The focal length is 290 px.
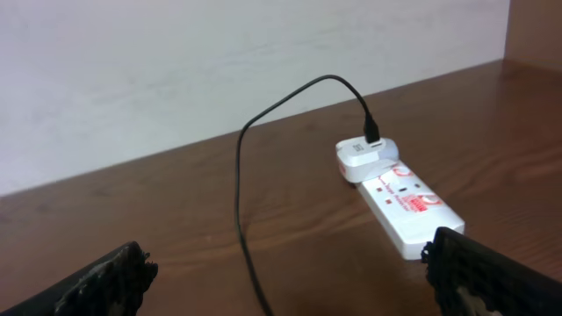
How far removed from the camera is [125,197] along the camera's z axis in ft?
1.639

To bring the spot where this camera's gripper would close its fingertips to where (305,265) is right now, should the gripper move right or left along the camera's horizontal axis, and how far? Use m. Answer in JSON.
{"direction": "right", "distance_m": 0.028}

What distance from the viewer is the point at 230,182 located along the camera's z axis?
0.459m

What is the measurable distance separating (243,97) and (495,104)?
1.480ft

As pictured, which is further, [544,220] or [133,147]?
[133,147]

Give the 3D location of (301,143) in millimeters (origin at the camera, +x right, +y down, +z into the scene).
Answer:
(41, -23, 510)

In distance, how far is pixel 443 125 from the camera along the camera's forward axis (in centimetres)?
45.3

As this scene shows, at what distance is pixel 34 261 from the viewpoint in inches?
15.93

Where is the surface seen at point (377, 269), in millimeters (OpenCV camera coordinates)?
(93, 107, 267)

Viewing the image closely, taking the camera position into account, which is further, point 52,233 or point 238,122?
point 238,122

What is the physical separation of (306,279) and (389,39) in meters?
0.509

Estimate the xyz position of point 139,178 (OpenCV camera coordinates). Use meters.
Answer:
(-0.267, 0.042, 0.545)

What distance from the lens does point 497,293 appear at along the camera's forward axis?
62 mm

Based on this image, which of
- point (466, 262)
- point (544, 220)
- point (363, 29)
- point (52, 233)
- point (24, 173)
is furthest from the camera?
point (24, 173)

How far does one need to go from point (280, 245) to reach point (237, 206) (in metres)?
0.083

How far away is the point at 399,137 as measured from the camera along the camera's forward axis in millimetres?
450

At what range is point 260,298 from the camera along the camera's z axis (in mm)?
270

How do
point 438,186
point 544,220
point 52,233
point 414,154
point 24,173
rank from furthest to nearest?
point 24,173
point 52,233
point 414,154
point 438,186
point 544,220

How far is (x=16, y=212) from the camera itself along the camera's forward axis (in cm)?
54.6

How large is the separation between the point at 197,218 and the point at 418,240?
0.280 metres

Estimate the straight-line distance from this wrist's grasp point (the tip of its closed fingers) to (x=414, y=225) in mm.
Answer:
220

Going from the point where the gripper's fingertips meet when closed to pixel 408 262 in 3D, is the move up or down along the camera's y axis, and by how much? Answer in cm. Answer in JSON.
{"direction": "down", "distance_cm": 6.4}

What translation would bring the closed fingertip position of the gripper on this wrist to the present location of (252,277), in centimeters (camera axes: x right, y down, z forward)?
(-2.7, 9.0, 19.8)

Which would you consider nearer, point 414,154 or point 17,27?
point 414,154

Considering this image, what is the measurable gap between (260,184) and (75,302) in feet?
1.200

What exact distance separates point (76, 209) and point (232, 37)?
419 mm

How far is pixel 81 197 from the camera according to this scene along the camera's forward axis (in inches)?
21.10
